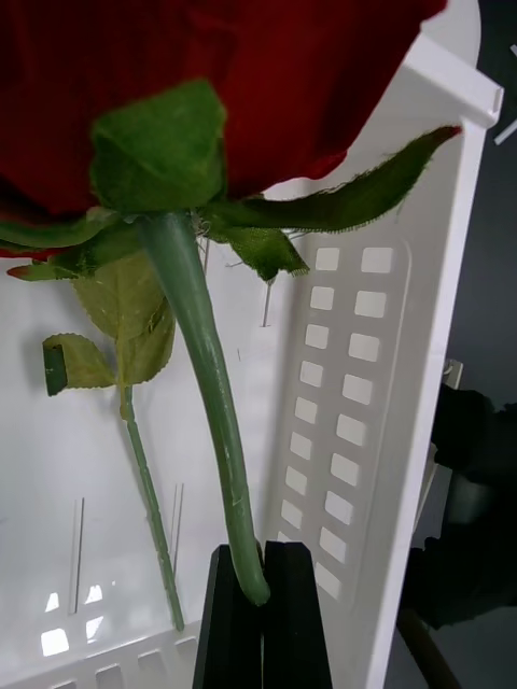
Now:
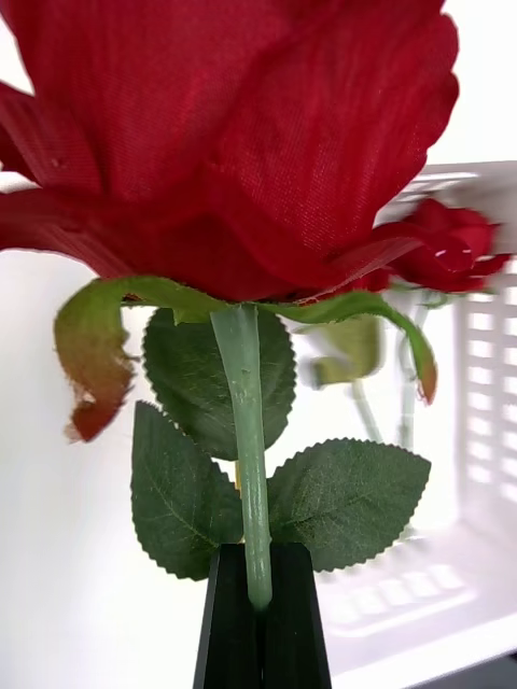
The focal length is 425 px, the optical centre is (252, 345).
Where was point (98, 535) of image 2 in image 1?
out of view
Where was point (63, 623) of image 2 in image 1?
out of view
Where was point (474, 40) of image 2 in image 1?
out of view
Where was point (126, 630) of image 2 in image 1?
out of view
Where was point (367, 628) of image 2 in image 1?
out of view
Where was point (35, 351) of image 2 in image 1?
out of view
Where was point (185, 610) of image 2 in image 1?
out of view
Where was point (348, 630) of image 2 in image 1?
out of view
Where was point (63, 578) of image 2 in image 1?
out of view
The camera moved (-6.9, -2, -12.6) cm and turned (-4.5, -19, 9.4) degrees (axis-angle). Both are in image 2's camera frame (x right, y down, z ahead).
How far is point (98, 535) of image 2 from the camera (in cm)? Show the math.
Same point in image 1: out of view, so can't triangulate
Estimated depth ≈ 36.0 cm
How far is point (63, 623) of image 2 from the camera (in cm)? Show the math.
Same point in image 1: out of view, so can't triangulate
Estimated depth ≈ 36.7 cm
